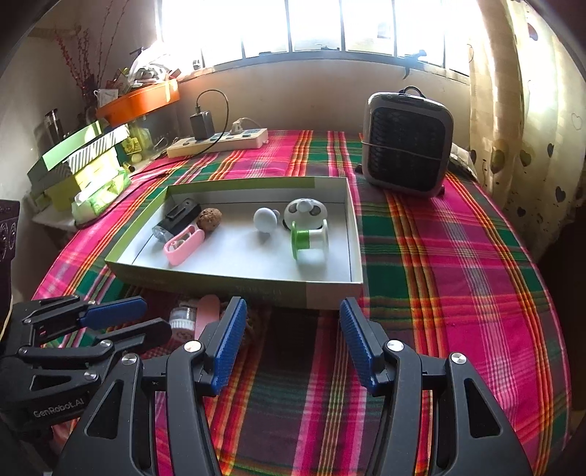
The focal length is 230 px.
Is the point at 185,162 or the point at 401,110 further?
the point at 185,162

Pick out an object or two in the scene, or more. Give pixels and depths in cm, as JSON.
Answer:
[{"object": "cream power strip", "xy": [220, 141], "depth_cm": 43.7}, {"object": "tabletop", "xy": [458, 264], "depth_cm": 18.3}, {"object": "grey-and-black boxy heater", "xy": [407, 147], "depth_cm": 22.7}]

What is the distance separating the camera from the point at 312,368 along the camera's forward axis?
0.135 meters

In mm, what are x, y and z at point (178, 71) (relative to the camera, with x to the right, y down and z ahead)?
(-339, -523, 463)

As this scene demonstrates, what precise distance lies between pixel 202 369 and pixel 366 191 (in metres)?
0.279

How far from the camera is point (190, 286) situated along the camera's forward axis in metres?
0.166

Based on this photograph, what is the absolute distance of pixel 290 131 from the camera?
509mm

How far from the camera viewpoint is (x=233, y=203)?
27.9 centimetres

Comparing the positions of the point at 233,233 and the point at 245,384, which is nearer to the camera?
the point at 245,384

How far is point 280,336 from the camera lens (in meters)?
0.154

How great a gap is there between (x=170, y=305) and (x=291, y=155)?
323 mm

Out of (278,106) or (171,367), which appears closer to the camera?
(171,367)

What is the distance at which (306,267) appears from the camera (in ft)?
0.646

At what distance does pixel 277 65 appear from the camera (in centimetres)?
46.1

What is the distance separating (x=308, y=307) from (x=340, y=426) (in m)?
0.090

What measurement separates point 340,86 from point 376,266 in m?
0.512

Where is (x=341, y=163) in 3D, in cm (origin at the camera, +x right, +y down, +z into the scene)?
(8.5, -13.9, 35.7)

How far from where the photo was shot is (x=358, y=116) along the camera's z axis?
51.0cm
